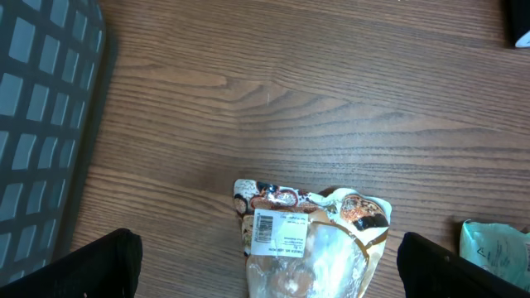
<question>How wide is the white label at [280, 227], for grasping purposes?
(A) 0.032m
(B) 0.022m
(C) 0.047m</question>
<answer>C</answer>
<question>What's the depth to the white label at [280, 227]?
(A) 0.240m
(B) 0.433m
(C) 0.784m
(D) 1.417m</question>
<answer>A</answer>
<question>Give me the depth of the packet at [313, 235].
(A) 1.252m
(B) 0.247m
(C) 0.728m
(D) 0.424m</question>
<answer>B</answer>
